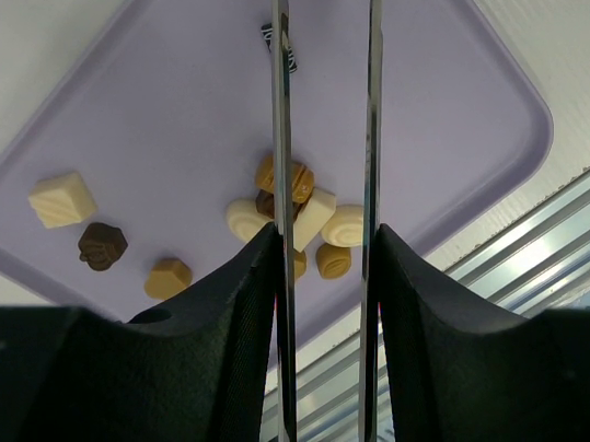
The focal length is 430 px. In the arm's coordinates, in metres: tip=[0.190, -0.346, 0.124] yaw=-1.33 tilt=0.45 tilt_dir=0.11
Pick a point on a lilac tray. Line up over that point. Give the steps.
Lilac tray: pixel (161, 116)
Where the gripper would land: (316, 135)
Gap right in the picture ≈ -0.084 m
Gap up in the picture ≈ 0.013 m
Picture right, in the arm's axes = (cos(yaw), sin(yaw)) = (cos(-1.33), sin(-1.33)) = (0.238, -0.971)
Picture up, in the arm's axes = (-sin(yaw), cos(yaw)) = (0.971, 0.238)
Move = gap right × picture right + gap up × picture up = -0.084 × (0.238, -0.971) + 0.013 × (0.971, 0.238) = (-0.007, 0.085) m
Goal = tip + move = (0.190, -0.346) + (-0.007, 0.085) = (0.183, -0.261) m
Length of the move = √((-0.007)² + 0.085²) = 0.085 m
Lined up before the move (within 0.02 m)? 0.085 ≥ 0.02, so no
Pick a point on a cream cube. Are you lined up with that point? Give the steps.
Cream cube: pixel (61, 200)
Where the gripper would land: (316, 135)
Gap right in the picture ≈ -0.143 m
Gap up in the picture ≈ -0.031 m
Picture right, in the arm's axes = (cos(yaw), sin(yaw)) = (cos(-1.33), sin(-1.33)) = (0.238, -0.971)
Picture up, in the arm's axes = (-sin(yaw), cos(yaw)) = (0.971, 0.238)
Move = gap right × picture right + gap up × picture up = -0.143 × (0.238, -0.971) + (-0.031) × (0.971, 0.238) = (-0.064, 0.131) m
Goal = tip + move = (0.190, -0.346) + (-0.064, 0.131) = (0.126, -0.215) m
Length of the move = √((-0.064)² + 0.131²) = 0.146 m
Lined up (within 0.02 m)? 0.146 ≥ 0.02, so no
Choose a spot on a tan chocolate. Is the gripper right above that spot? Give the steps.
Tan chocolate: pixel (333, 260)
Where the gripper would land: (316, 135)
Gap right in the picture ≈ 0.009 m
Gap up in the picture ≈ -0.080 m
Picture right, in the arm's axes = (cos(yaw), sin(yaw)) = (cos(-1.33), sin(-1.33)) = (0.238, -0.971)
Picture up, in the arm's axes = (-sin(yaw), cos(yaw)) = (0.971, 0.238)
Move = gap right × picture right + gap up × picture up = 0.009 × (0.238, -0.971) + (-0.080) × (0.971, 0.238) = (-0.076, -0.028) m
Goal = tip + move = (0.190, -0.346) + (-0.076, -0.028) = (0.114, -0.374) m
Length of the move = √((-0.076)² + (-0.028)²) = 0.081 m
Lined up (within 0.02 m)? 0.081 ≥ 0.02, so no
